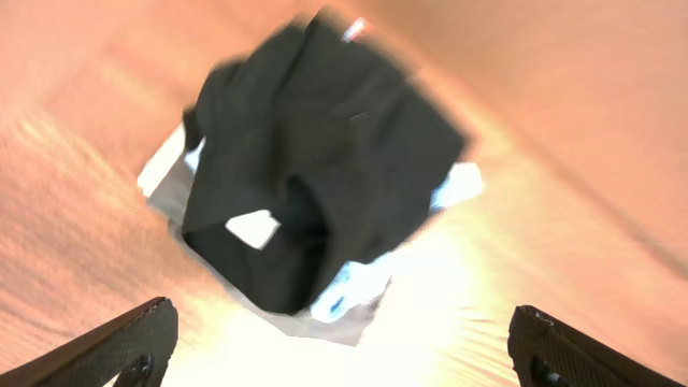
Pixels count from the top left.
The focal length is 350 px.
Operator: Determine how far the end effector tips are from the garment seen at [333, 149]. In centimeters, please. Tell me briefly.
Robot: 16 centimeters.
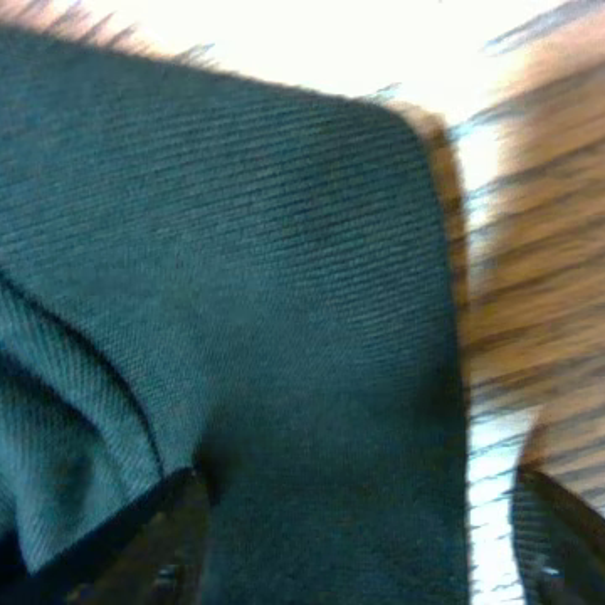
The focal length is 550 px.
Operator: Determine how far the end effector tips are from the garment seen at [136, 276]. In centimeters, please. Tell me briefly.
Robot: 5 centimeters.
